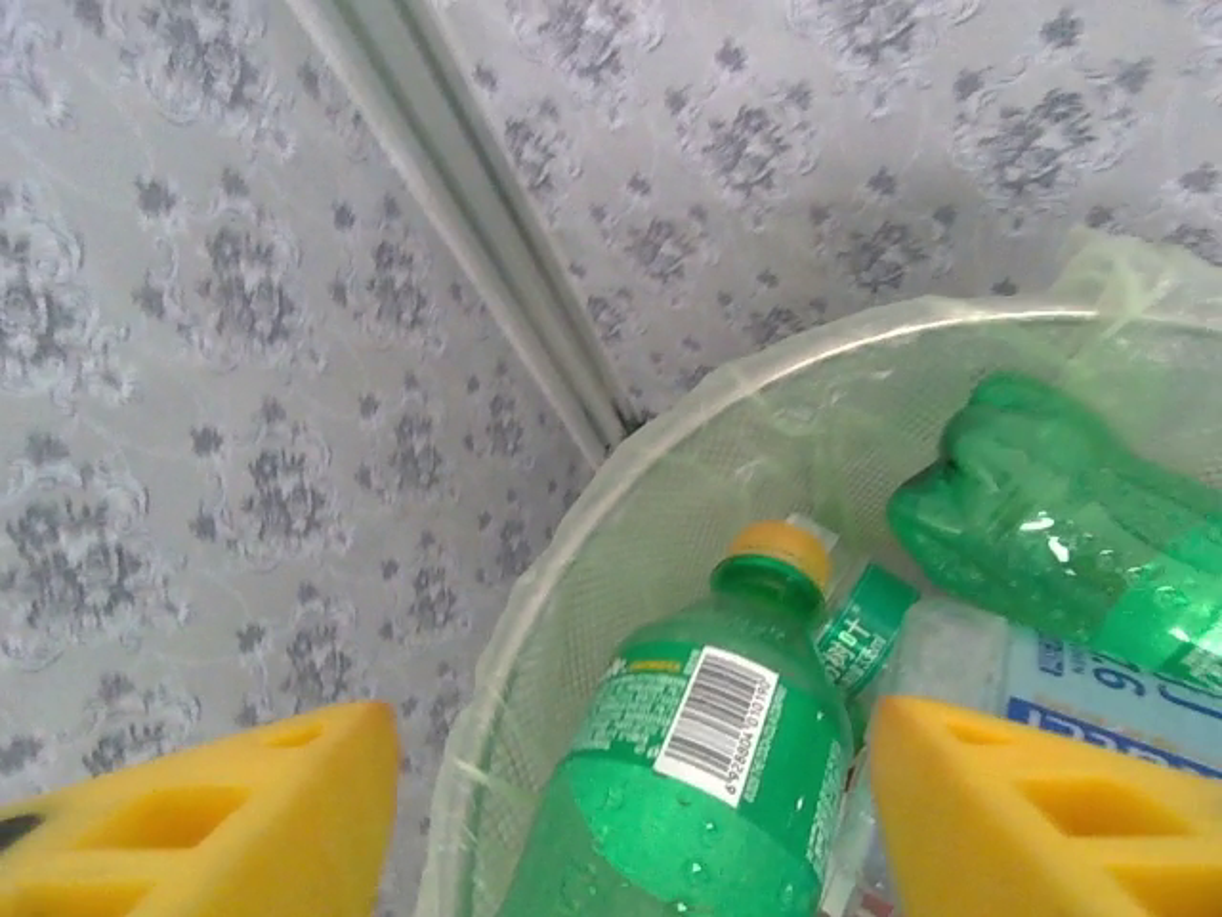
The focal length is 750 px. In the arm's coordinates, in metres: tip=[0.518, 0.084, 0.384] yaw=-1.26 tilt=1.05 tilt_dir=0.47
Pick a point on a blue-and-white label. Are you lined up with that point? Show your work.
Blue-and-white label: at (1117, 707)
Spot straight below the gripper: (714, 811)
Offset right in the picture: about 0.079 m
Offset up in the picture: about 0.019 m
Picture right, in the arm's axes = (cos(yaw), sin(yaw)) = (cos(-1.26), sin(-1.26)) = (0.306, -0.952)
Picture up, in the arm's axes = (-sin(yaw), cos(yaw)) = (0.952, 0.306)
Move = offset right * picture right + offset up * picture up = 0.079 * (0.306, -0.952) + 0.019 * (0.952, 0.306) = (0.042, -0.069) m
Target = tip + move = (0.518, 0.084) + (0.042, -0.069) = (0.560, 0.015) m
Length of the move = sqrt(0.042^2 + (-0.069)^2) = 0.081 m
Lined up (within 0.02 m)? 0.081 >= 0.02, so no
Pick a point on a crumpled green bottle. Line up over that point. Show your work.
Crumpled green bottle: at (1051, 516)
Spot straight below the gripper: (714, 811)
Offset right in the picture: about 0.083 m
Offset up in the picture: about 0.069 m
Picture right, in the arm's axes = (cos(yaw), sin(yaw)) = (cos(-1.26), sin(-1.26)) = (0.306, -0.952)
Picture up, in the arm's axes = (-sin(yaw), cos(yaw)) = (0.952, 0.306)
Move = offset right * picture right + offset up * picture up = 0.083 * (0.306, -0.952) + 0.069 * (0.952, 0.306) = (0.091, -0.058) m
Target = tip + move = (0.518, 0.084) + (0.091, -0.058) = (0.609, 0.026) m
Length of the move = sqrt(0.091^2 + (-0.058)^2) = 0.108 m
Lined up to begin with (within 0.02 m)? 0.108 >= 0.02, so no
